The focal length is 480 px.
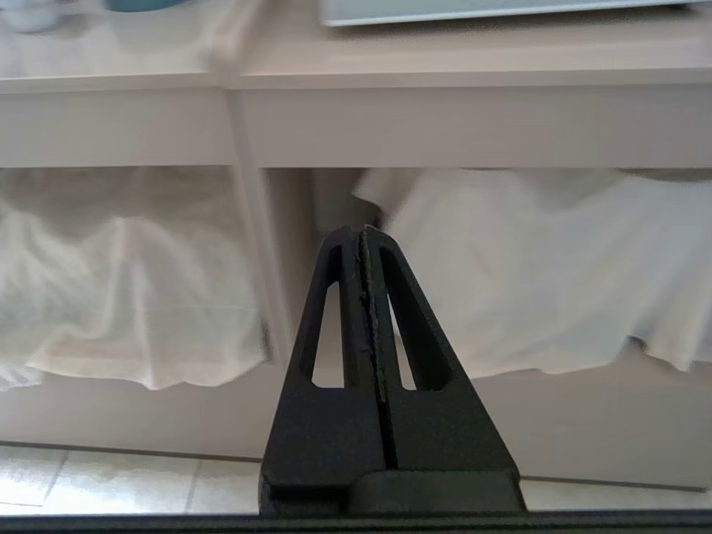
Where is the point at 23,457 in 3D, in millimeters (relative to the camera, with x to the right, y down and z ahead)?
(-780, 447, 1079)

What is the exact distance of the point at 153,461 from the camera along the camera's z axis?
3.531 feet

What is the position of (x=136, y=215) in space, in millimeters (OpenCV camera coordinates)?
(-341, -80, 730)

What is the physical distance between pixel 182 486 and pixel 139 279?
550 millimetres

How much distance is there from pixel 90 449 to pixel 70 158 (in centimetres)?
85.5

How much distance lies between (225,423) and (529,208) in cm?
68.1

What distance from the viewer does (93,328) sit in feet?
2.629

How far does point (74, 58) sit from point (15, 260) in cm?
46.2

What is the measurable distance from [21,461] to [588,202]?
1.279 m

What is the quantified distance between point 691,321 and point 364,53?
0.628m

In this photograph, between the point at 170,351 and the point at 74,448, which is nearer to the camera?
the point at 170,351

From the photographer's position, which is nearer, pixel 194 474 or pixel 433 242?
pixel 433 242

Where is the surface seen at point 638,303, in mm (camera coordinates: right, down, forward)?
(413, 54, 746)

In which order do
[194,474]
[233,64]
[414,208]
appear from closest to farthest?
[233,64] → [414,208] → [194,474]

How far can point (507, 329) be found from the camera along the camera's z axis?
30.29 inches

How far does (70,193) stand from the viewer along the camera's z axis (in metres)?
0.772

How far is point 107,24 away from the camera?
0.543 meters

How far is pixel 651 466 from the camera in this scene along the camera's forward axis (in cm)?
99.3

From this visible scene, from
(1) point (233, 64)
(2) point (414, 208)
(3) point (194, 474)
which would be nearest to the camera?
(1) point (233, 64)

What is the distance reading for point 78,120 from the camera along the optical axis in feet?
1.559

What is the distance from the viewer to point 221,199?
0.765 meters

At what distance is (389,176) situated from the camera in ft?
2.305

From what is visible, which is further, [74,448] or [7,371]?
[74,448]
